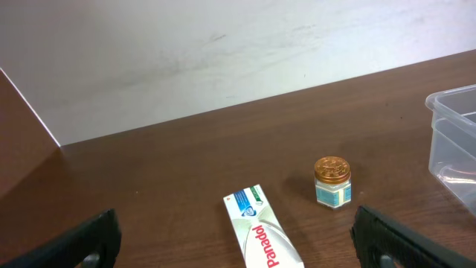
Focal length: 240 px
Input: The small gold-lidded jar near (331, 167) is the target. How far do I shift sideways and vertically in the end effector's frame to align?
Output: It's 10.7 centimetres right and 8.3 centimetres down.
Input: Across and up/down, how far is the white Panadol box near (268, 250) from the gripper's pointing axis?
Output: It's 3.0 centimetres right and 13.1 centimetres down.
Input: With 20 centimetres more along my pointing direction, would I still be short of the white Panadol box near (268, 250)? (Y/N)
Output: N
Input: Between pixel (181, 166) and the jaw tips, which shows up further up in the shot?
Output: In the shot, pixel (181, 166) appears further up.
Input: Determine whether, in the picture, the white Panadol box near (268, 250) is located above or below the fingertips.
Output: The white Panadol box near (268, 250) appears below the fingertips in the picture.
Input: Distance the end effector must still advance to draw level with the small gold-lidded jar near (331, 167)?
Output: About 16.2 centimetres along the axis.
